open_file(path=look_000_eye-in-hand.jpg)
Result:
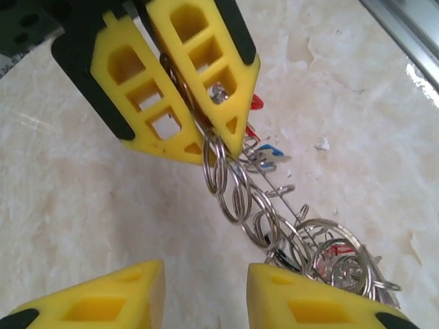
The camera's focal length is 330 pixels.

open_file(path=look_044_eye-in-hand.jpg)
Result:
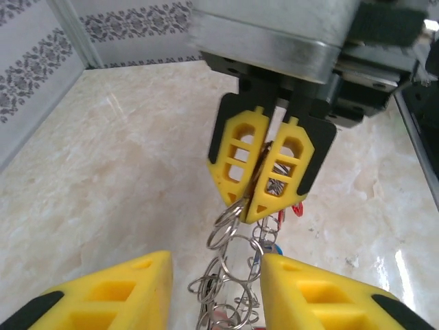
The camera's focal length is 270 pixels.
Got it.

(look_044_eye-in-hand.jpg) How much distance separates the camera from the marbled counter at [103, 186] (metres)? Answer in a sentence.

The estimated depth of the marbled counter at [103, 186] from the camera is 0.440 meters.

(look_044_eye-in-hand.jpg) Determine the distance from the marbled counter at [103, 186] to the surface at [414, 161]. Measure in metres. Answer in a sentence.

The surface at [414, 161] lies at a distance from the marbled counter at [103, 186] of about 0.462 meters.

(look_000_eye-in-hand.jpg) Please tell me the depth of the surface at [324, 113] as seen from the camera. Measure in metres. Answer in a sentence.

Measured from the camera, the surface at [324, 113] is 0.320 meters away.

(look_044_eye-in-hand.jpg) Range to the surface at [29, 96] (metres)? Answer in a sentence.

Looking through the camera, the surface at [29, 96] is about 0.613 meters away.

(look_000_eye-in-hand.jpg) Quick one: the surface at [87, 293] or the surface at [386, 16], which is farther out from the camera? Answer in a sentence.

Comparing the surface at [87, 293] and the surface at [386, 16], the more distant object is the surface at [386, 16].

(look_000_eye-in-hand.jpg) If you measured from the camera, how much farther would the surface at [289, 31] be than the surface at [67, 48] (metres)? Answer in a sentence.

Seen from the camera, the surface at [289, 31] lies further off than the surface at [67, 48] by about 0.268 meters.

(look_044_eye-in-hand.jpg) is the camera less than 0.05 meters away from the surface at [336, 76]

nope

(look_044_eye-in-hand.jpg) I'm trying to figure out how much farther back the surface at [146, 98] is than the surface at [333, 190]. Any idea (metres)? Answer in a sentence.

Subtracting the depth of the surface at [333, 190] from that of the surface at [146, 98] gives 0.225 meters.

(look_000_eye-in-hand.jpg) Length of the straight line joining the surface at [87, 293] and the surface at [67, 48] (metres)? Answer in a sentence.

The straight-line distance between the surface at [87, 293] and the surface at [67, 48] is 0.068 meters.

